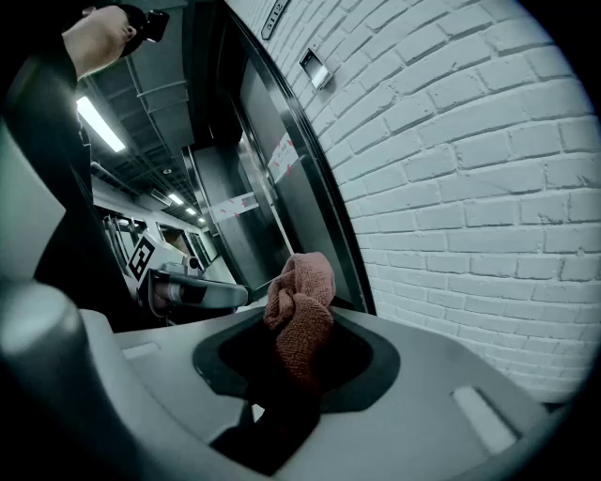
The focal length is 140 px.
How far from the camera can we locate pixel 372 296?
22.17 inches

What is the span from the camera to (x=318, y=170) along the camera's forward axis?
0.475m

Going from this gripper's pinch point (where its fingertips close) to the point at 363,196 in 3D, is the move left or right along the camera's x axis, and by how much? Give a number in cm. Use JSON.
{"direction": "right", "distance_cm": 20.8}

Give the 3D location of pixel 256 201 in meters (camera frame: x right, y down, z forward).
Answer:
(-0.660, -0.565, 2.087)

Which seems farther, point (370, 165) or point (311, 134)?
point (311, 134)

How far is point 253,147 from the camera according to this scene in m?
1.251

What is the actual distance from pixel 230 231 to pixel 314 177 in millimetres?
1755

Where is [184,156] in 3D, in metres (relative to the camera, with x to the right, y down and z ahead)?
(-1.709, -1.216, 1.588)

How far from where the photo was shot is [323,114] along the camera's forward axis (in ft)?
1.238

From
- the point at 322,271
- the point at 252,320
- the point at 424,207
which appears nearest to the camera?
the point at 252,320

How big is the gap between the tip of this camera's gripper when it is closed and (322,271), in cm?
3.7

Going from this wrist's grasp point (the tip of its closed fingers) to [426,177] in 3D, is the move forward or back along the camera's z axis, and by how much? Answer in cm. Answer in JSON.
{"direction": "forward", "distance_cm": 13.9}

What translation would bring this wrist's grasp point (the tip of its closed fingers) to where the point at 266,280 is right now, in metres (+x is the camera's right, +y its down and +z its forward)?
(-0.523, 0.606, 2.045)

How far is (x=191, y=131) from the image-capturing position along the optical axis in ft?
5.904

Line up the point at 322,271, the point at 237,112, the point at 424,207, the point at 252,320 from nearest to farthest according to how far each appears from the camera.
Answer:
1. the point at 252,320
2. the point at 322,271
3. the point at 424,207
4. the point at 237,112

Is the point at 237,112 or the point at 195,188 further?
the point at 195,188

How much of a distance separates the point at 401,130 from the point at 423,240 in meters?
0.283

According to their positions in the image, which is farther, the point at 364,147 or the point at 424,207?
the point at 364,147

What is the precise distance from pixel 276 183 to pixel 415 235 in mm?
1207

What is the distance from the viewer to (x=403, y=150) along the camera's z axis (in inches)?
10.32

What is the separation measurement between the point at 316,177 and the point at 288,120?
0.259m

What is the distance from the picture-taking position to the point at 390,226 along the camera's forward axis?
0.381 m

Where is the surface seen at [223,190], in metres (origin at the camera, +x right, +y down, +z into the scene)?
(-1.115, -0.708, 1.887)

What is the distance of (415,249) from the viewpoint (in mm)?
338

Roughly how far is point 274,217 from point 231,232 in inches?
26.44

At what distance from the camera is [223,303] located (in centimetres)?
14.3

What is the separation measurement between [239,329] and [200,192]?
2242 mm
